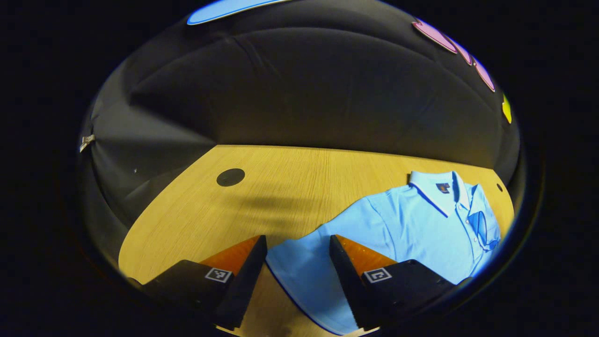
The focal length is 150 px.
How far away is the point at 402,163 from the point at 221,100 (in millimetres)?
388

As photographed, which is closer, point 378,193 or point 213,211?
point 213,211

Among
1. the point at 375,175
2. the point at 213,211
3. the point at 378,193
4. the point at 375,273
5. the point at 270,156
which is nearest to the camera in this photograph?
the point at 375,273

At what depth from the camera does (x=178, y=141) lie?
0.266m

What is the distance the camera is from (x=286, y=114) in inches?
9.52

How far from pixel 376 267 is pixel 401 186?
182 mm

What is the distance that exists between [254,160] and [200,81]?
209 mm

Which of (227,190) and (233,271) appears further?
(227,190)

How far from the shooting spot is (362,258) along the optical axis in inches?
3.48

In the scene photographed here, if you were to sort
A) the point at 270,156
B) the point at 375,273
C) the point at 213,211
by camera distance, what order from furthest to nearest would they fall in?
1. the point at 270,156
2. the point at 213,211
3. the point at 375,273

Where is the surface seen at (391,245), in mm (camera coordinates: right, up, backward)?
(107, -96, -128)

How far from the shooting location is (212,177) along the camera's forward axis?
23.3 cm

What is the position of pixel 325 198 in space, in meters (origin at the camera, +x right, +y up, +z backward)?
(0.036, -0.040, -0.195)

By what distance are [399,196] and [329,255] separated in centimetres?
14.6

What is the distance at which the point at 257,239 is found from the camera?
12.7 centimetres

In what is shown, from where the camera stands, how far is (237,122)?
0.265 m

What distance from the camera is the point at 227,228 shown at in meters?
0.156

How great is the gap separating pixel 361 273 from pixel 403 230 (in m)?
0.115

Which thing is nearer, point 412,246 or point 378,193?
point 412,246

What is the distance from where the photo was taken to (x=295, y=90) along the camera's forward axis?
7.86 inches

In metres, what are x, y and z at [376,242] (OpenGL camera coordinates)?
(0.089, -0.091, -0.136)

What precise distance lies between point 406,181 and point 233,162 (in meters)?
0.329

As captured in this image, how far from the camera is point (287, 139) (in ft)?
0.973
